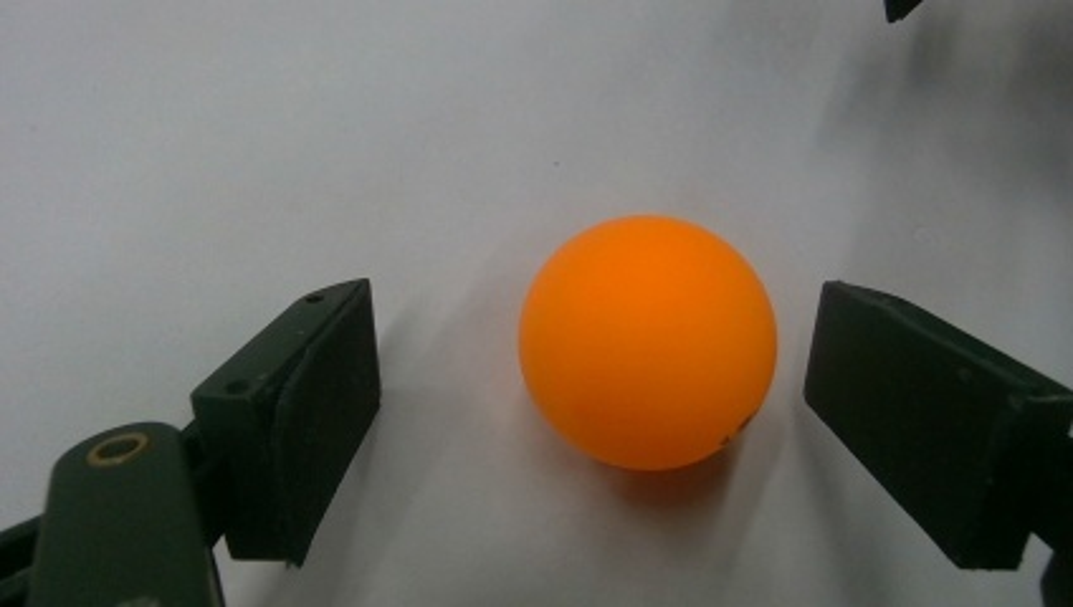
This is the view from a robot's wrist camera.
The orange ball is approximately 0.036 m in width.
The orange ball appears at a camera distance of 0.072 m.
